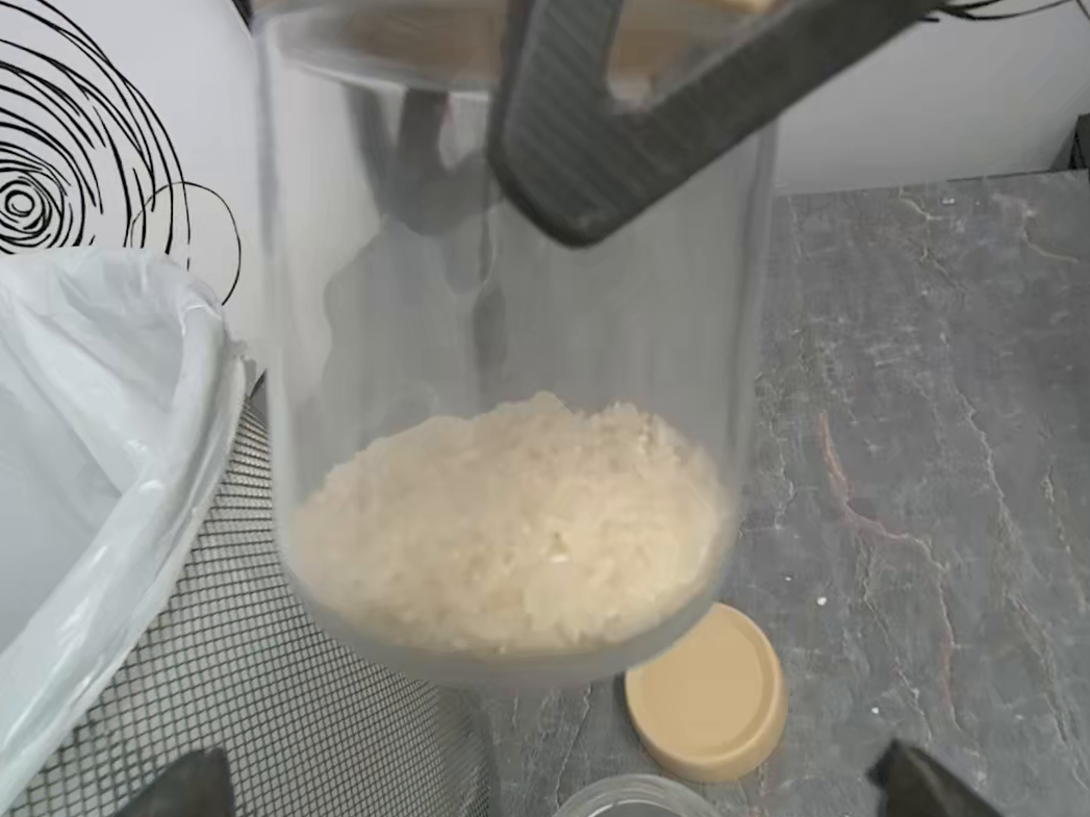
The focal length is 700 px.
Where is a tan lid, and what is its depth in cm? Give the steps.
Location: (704, 698)
Endpoints: (650, 751), (775, 656)
Apparent size = √((775 − 650)² + (751 − 656)²) = 157 px
Real size ≈ 7.8 cm
Distance from the camera = focal length × real size / apparent size = 700 × 7.8 / 157 = 34.8 cm
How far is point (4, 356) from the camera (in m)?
0.295
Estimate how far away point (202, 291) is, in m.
0.230
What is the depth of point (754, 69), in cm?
7.2
